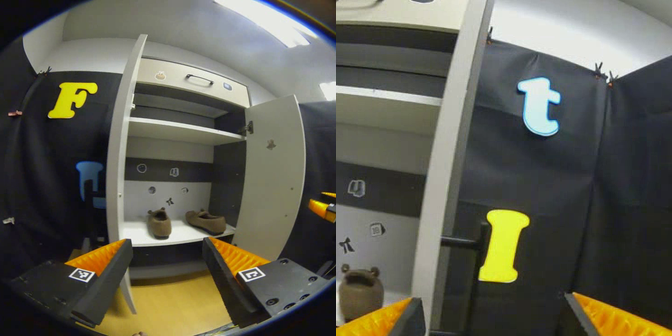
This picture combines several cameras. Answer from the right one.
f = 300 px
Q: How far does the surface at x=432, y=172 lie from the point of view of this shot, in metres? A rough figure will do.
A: 0.19 metres
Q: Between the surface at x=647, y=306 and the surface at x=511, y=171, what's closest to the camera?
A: the surface at x=647, y=306
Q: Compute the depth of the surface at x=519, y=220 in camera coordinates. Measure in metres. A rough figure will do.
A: 1.07 metres
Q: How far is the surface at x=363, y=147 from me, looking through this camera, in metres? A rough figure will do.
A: 0.68 metres
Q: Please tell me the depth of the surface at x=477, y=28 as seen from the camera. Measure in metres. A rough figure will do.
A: 0.21 metres
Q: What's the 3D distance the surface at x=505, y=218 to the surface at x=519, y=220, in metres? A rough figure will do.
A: 0.06 metres
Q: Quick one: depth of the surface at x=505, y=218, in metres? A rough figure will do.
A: 1.06 metres
